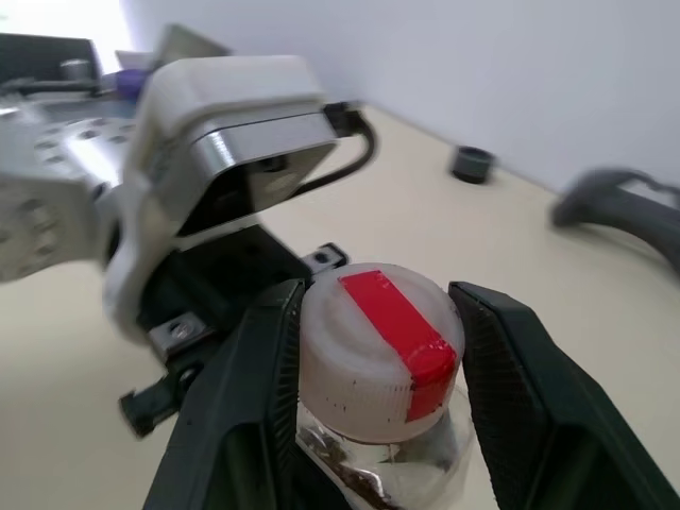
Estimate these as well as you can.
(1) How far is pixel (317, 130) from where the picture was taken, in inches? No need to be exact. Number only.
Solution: 4
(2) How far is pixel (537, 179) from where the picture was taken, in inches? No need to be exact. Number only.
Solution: 25
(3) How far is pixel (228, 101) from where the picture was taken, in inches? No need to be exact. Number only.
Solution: 4
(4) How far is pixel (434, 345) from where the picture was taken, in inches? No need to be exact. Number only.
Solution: 3
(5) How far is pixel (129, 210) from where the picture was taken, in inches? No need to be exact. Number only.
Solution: 5
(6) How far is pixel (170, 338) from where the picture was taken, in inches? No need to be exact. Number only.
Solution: 5
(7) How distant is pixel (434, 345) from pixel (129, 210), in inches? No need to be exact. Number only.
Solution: 4
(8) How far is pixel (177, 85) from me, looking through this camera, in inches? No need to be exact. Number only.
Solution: 4
